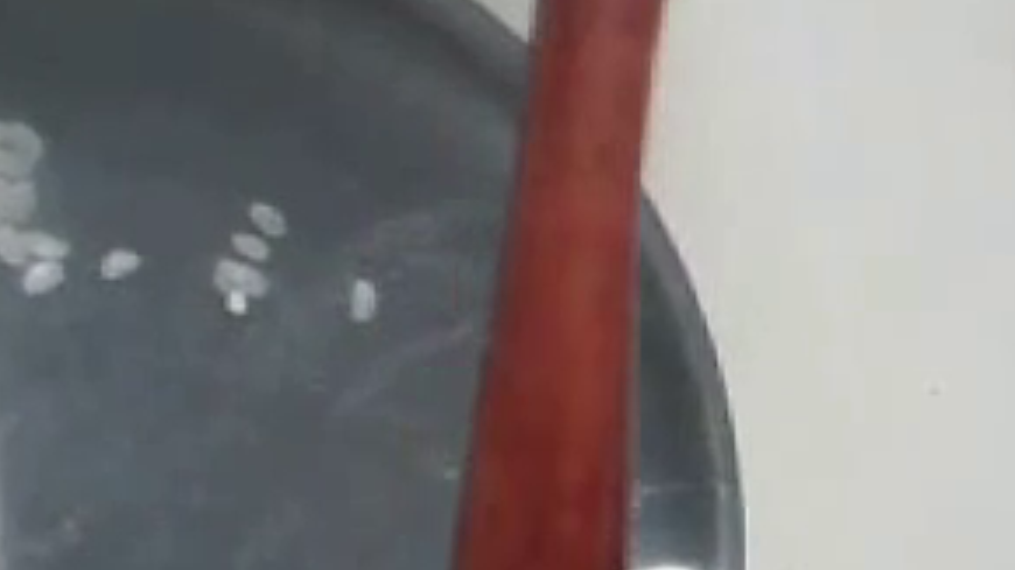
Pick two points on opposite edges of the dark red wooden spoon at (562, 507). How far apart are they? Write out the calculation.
Real size ≈ 1.0 cm
Opposite edges: (462, 499), (626, 513)
Size in the image = √((626 − 462)² + (513 − 499)²) = 165 px
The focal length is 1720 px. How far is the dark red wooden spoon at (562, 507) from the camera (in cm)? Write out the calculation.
Depth = focal length × real size / size in the image = 1720 × 1.0 / 165 = 10.4 cm
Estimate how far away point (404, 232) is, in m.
0.210
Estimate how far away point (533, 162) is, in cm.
11.0
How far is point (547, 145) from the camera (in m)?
0.110
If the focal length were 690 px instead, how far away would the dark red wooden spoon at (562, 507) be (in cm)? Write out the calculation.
Depth = focal length × real size / size in the image = 690 × 1.0 / 165 = 4.2 cm
